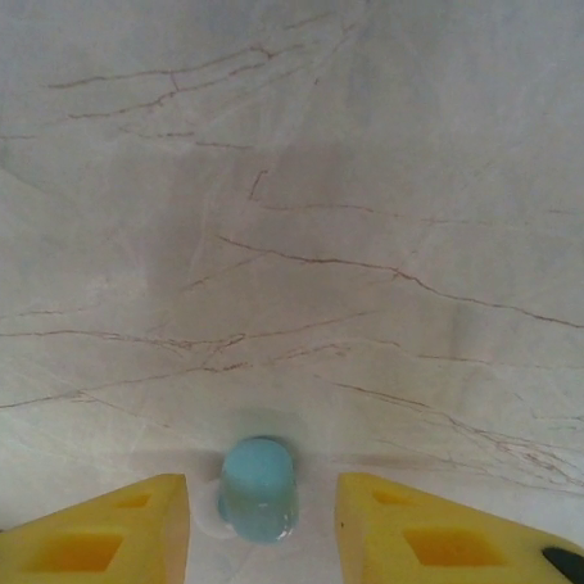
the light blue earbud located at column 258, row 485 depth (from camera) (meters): 0.09
